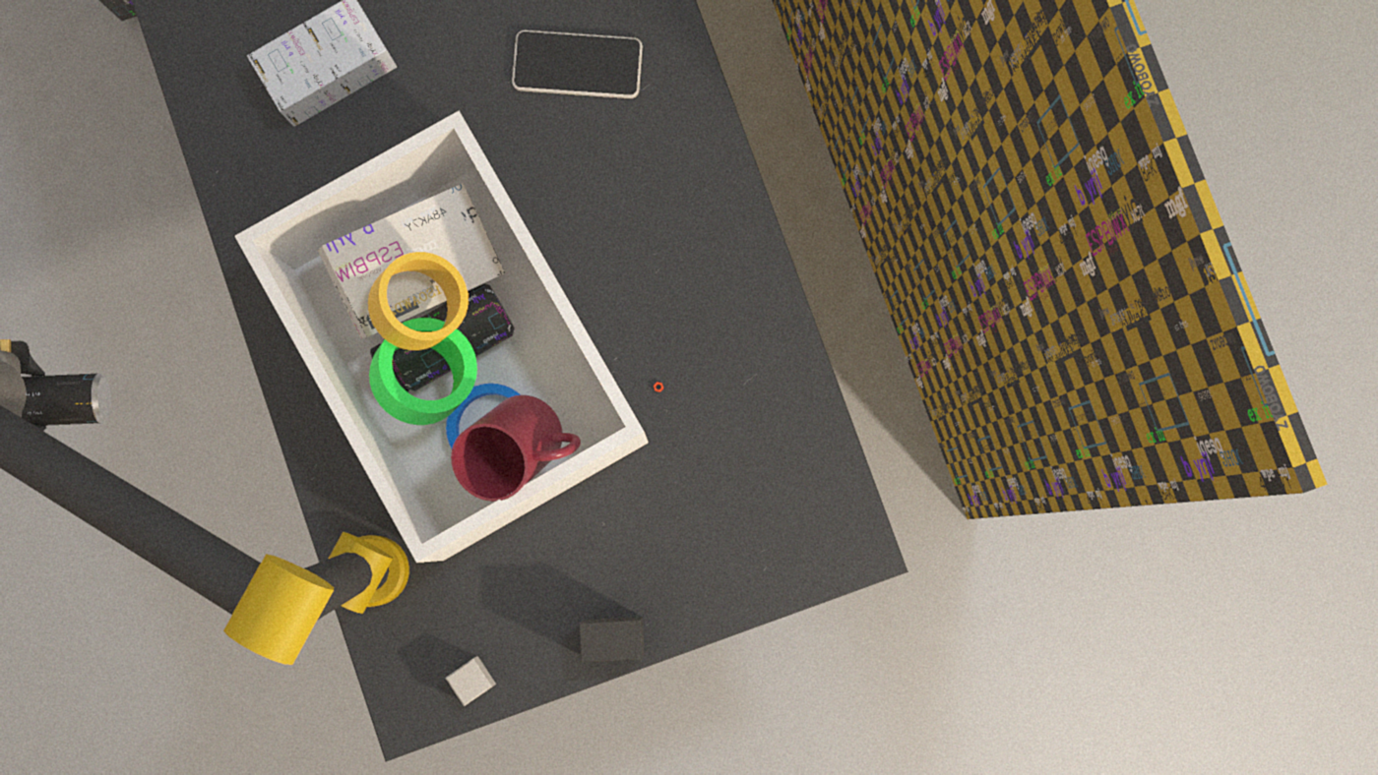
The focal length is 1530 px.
The phone near column 577, row 64 lies at roughly 174 cm from the camera.
Between the box near column 321, row 61 and the spot at column 1117, row 558, the one that comes first in depth is the box near column 321, row 61.
The spot at column 427, row 513 and the spot at column 432, row 669 are 17 cm apart.
From where the picture was taken, the spot at column 427, row 513 is about 167 cm away.
The camera is separated from the spot at column 432, row 669 by 168 cm.
Checking the spot at column 824, row 725 against the spot at column 1099, row 275, the one with less depth is the spot at column 1099, row 275.
